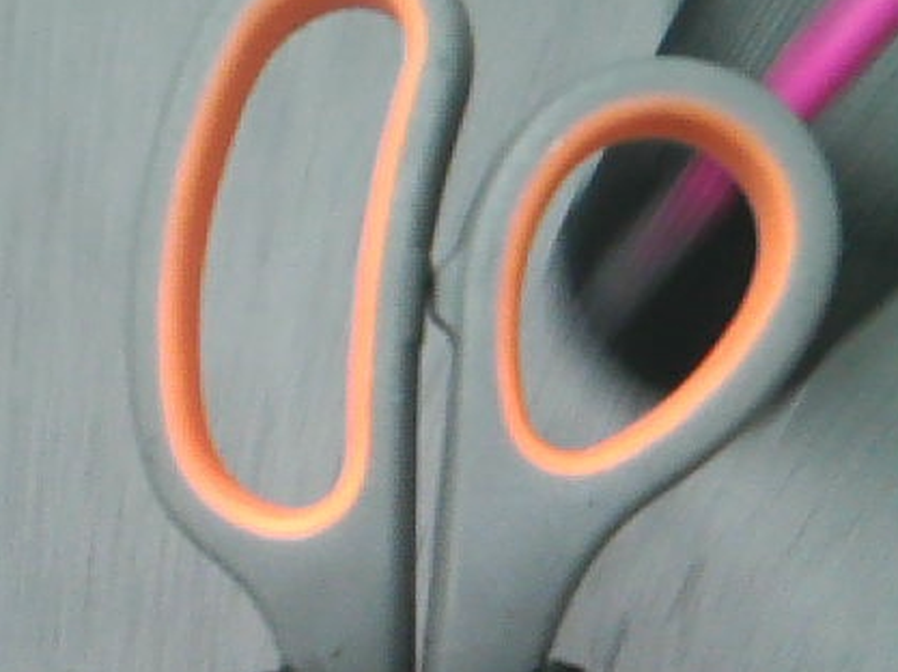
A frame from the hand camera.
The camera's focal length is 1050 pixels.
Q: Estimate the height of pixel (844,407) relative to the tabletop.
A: 0.0 cm
